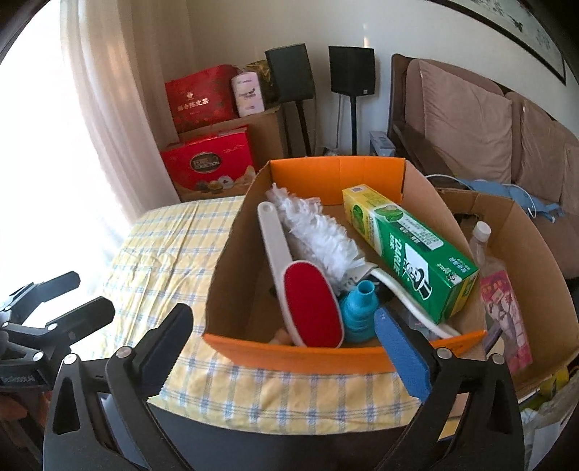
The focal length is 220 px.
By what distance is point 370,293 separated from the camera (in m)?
0.186

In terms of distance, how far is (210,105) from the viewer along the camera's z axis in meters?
0.621

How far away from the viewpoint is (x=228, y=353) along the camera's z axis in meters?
0.178

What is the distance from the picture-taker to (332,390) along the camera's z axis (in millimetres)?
186

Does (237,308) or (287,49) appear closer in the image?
(237,308)

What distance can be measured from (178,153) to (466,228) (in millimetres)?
841

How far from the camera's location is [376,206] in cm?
26.3

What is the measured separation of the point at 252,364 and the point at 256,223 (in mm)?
183

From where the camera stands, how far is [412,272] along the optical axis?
7.62 inches

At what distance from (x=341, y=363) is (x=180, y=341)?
5.13 inches

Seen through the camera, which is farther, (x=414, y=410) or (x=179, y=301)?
(x=179, y=301)

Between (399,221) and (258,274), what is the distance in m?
0.191

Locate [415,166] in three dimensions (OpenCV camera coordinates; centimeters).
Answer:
(39.3, -22.0, 55.4)

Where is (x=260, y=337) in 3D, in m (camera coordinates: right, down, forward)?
(-0.026, 0.111, 0.239)

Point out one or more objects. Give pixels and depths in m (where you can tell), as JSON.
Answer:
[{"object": "clear bottle", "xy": [479, 242]}, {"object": "green Darlie toothpaste carton", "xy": [409, 246], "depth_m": 0.190}, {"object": "orange cardboard box", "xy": [318, 356], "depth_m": 0.144}, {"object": "red-and-white lint brush", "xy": [311, 308], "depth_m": 0.212}, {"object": "pink packet", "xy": [507, 319]}, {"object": "teal bottle", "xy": [358, 315], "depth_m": 0.201}]

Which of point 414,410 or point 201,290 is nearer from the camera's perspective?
point 414,410

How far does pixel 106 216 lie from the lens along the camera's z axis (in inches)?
18.07

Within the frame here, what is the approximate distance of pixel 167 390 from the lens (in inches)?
7.73
